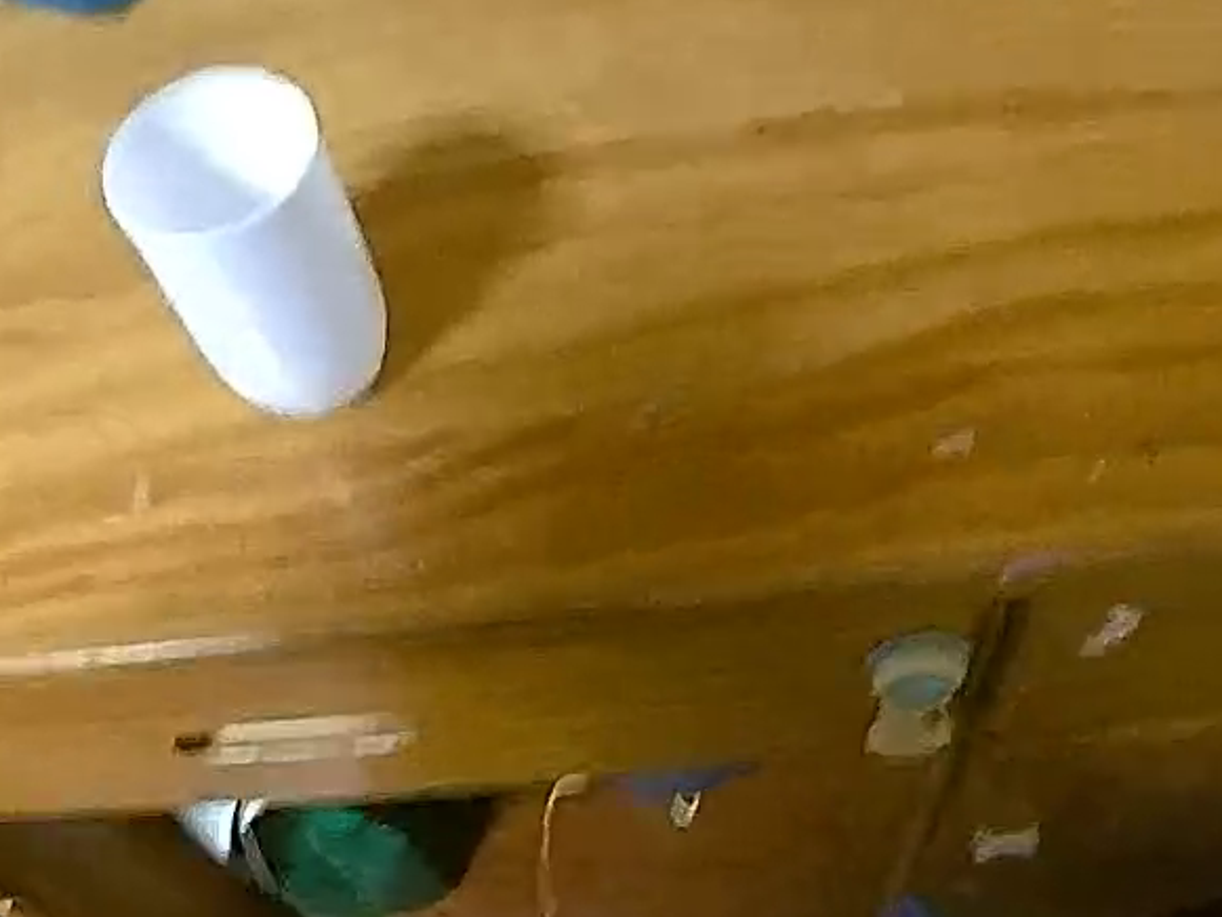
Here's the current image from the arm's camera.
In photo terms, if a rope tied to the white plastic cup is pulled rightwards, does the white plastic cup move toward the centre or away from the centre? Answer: Toward the centre
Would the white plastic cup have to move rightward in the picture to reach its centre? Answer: Yes
